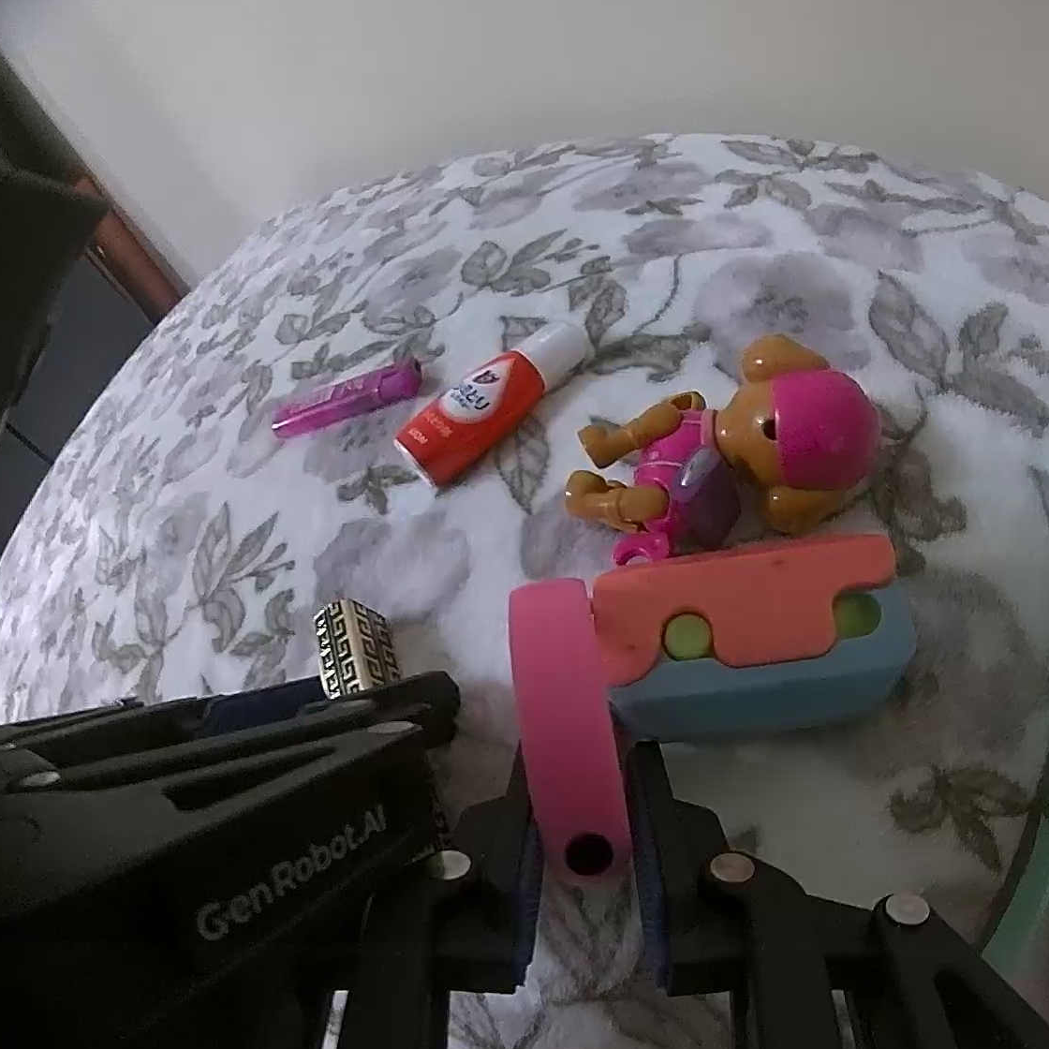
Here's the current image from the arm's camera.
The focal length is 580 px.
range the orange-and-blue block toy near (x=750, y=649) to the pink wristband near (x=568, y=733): 1.8 inches
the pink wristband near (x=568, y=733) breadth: 0.6 inches
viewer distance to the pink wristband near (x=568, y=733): 3.7 inches
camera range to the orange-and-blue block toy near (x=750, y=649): 4.5 inches
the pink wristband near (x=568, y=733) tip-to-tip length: 2.1 inches
